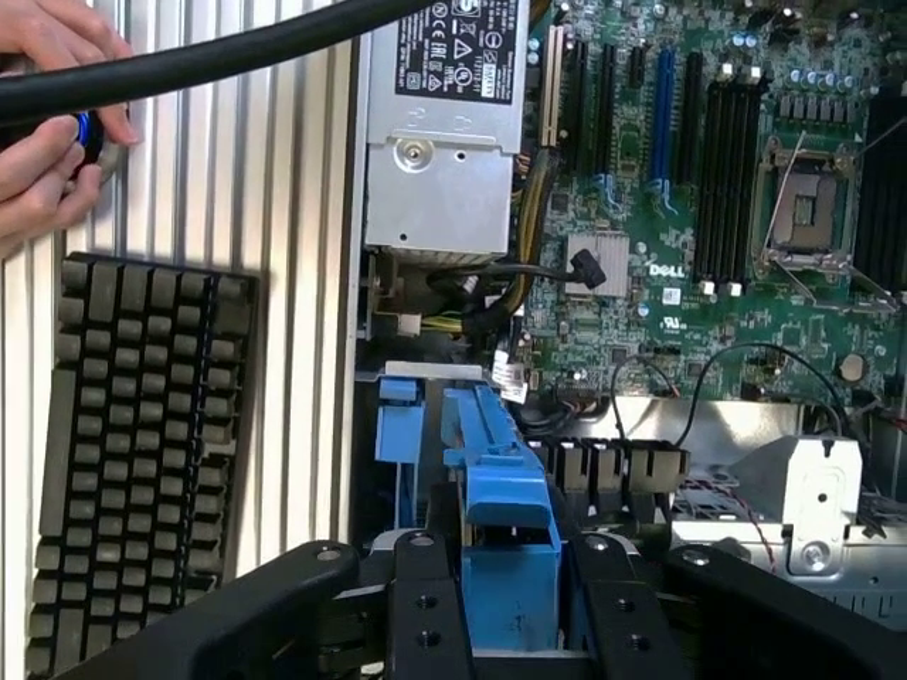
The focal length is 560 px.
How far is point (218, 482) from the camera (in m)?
0.38
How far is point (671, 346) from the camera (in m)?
0.41
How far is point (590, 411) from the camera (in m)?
0.42
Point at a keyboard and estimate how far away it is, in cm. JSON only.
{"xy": [135, 454], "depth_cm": 37.7}
